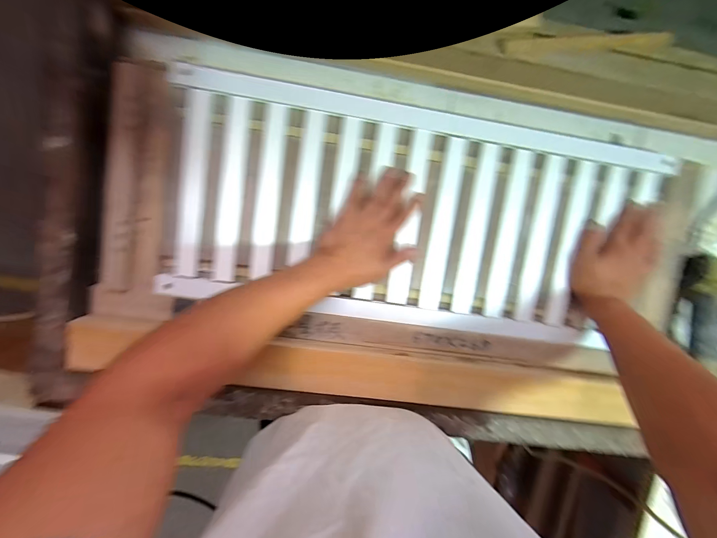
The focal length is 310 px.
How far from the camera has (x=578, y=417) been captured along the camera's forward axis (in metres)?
0.438

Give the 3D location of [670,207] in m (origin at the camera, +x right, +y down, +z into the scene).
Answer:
(0.433, -0.086, 0.425)

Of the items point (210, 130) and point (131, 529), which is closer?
point (131, 529)

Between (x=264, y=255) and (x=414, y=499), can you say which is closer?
(x=414, y=499)

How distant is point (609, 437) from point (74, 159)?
782mm

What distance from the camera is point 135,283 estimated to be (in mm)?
384

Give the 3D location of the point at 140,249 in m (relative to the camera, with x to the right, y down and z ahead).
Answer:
(-0.272, -0.025, 0.384)

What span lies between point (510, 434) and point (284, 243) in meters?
0.403

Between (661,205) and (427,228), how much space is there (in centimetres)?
32.7

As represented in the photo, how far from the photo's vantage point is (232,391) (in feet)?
1.292

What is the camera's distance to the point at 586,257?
16.22 inches

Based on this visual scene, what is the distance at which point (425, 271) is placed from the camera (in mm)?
422

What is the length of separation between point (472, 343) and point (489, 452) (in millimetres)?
852

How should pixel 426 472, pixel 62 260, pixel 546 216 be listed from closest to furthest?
pixel 426 472
pixel 62 260
pixel 546 216

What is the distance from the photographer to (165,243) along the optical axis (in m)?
0.392

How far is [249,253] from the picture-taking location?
401 mm

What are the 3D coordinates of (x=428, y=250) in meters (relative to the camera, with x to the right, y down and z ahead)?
(0.095, -0.025, 0.417)

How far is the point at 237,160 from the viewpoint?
0.389 metres

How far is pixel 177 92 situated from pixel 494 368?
1.784 ft

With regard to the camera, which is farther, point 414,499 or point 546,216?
point 546,216

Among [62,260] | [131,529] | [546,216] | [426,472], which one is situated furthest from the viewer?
[546,216]

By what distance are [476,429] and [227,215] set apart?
1.442ft

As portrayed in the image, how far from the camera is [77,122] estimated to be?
355 millimetres
